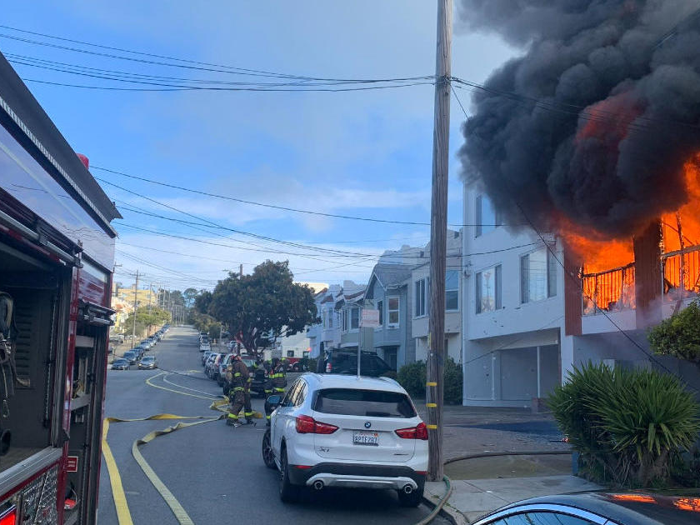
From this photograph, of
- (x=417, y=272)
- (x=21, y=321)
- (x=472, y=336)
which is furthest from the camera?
(x=417, y=272)

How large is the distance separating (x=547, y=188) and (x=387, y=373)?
49.7ft

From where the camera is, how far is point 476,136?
58.0 feet

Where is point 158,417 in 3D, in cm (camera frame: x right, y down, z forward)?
(-476, 387, 1881)

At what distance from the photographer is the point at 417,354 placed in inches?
1426

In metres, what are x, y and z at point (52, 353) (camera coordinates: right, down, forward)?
(-1.74, 0.54, 4.43)

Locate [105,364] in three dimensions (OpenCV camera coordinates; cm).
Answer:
(-195, 81, 602)

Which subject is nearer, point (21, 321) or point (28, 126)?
point (28, 126)

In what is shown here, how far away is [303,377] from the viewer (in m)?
10.3

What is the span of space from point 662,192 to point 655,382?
4.91 m

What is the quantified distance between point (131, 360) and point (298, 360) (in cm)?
1327

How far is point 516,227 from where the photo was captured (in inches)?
707

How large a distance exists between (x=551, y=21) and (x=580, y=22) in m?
0.69

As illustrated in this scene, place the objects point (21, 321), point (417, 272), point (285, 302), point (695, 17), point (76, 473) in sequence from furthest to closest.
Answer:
point (285, 302)
point (417, 272)
point (695, 17)
point (76, 473)
point (21, 321)

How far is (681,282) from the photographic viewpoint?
14.1m

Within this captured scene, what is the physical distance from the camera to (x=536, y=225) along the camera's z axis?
1723 centimetres

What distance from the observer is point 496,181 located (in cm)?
1720

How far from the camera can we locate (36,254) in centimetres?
400

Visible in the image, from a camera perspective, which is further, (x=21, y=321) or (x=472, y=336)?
(x=472, y=336)

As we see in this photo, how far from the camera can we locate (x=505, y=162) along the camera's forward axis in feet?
55.0

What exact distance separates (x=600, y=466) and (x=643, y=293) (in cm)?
577

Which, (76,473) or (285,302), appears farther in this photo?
(285,302)

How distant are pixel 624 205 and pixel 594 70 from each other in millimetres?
3018
